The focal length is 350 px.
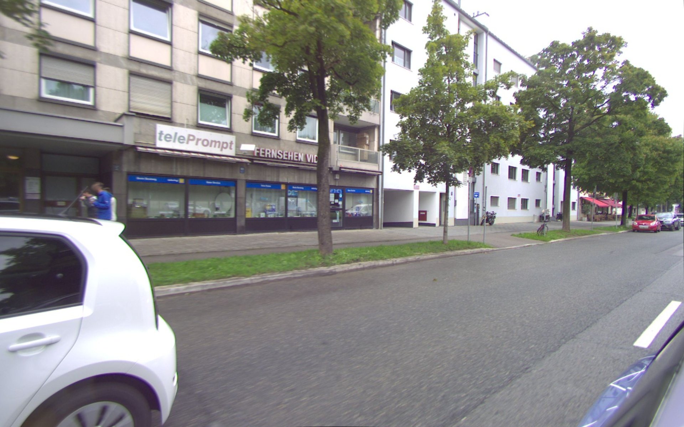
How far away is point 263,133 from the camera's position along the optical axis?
15.5 m

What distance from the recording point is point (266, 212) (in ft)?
52.4

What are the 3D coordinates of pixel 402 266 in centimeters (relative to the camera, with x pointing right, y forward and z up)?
(177, 956, -149)

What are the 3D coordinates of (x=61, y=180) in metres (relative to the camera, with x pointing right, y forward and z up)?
(-10.06, 12.87, 1.01)

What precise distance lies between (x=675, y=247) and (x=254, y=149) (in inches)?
727

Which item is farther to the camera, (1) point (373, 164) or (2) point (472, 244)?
(1) point (373, 164)

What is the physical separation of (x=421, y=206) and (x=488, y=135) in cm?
1314

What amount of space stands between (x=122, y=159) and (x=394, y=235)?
11.5 metres

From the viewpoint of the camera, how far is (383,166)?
20621mm

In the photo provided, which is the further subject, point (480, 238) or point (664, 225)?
point (664, 225)

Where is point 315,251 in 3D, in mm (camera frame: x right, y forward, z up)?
(-660, 10375, -1171)

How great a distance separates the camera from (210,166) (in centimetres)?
1398

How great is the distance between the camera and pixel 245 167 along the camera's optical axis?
49.2 feet

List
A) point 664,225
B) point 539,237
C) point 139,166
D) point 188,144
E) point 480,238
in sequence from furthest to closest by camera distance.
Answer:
1. point 664,225
2. point 539,237
3. point 480,238
4. point 188,144
5. point 139,166

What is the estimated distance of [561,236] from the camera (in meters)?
19.9

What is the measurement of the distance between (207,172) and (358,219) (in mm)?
8647

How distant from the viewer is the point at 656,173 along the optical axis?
101 ft

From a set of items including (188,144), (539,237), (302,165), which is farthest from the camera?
(539,237)

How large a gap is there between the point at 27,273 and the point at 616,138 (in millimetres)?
25605

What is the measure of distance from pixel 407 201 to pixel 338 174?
697 cm

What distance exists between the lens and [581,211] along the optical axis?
48.5 metres

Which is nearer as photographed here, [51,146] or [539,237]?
[51,146]

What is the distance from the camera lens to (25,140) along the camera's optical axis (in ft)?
33.5
